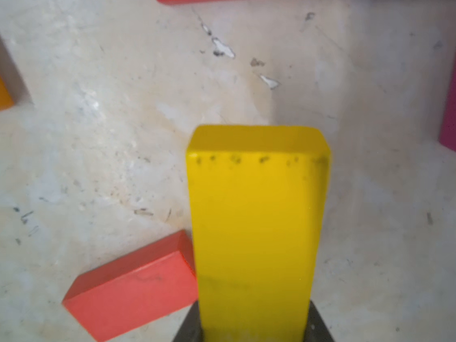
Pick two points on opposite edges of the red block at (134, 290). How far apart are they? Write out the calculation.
True span ≈ 3.2 cm
Endpoints: (120, 257), (148, 322)
Span in pixels = sqrt((148 - 120)^2 + (322 - 257)^2) = 71 px
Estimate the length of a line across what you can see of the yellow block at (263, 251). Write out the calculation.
True span ≈ 3.1 cm
Endpoints: (194, 251), (316, 251)
Span in pixels = 316 - 194 = 122 px
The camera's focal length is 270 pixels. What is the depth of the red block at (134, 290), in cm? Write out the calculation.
Depth = focal length * true span / span in pixels = 270 * 3.2 / 71 = 12.2 cm
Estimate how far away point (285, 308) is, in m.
0.08
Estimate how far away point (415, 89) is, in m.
0.12
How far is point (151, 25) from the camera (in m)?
0.10
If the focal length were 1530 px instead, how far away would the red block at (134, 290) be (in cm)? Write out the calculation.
Depth = focal length * true span / span in pixels = 1530 * 3.2 / 71 = 69.0 cm
